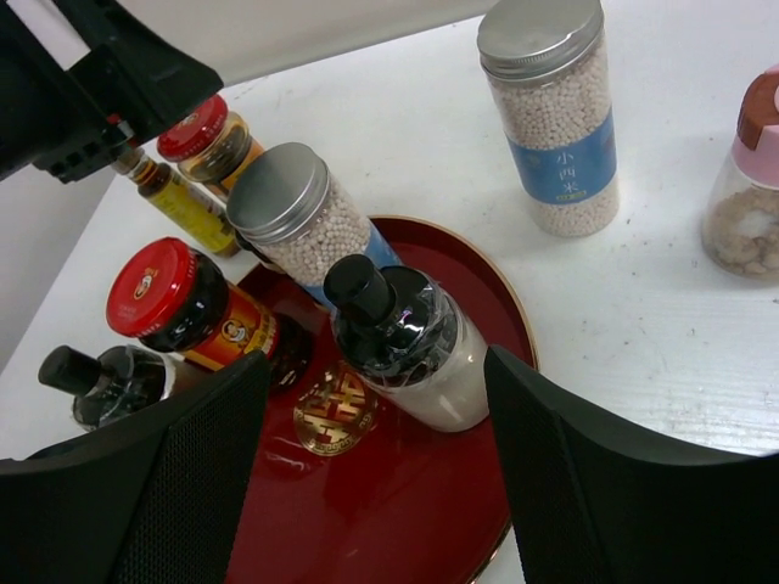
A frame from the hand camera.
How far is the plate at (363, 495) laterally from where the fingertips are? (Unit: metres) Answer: left: 0.013 metres
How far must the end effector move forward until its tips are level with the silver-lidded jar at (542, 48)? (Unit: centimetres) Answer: 14.1 centimetres
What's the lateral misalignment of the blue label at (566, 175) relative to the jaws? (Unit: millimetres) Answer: right: 107 millimetres
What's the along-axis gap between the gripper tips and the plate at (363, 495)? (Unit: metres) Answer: 0.019 metres
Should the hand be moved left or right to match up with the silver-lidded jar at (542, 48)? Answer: right
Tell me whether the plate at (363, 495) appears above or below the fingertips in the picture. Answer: below
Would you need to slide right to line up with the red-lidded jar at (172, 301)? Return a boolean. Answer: false
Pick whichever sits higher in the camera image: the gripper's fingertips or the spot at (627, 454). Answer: the gripper's fingertips
